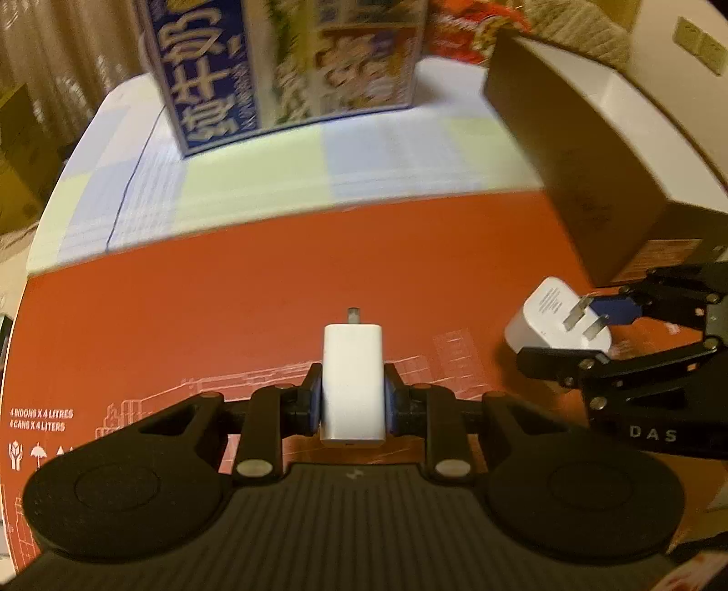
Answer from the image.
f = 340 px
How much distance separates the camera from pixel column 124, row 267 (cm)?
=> 24.8 centimetres
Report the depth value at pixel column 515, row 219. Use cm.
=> 28.9 centimetres
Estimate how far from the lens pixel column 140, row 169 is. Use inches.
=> 12.3 inches
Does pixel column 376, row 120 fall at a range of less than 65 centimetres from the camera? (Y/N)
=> Y
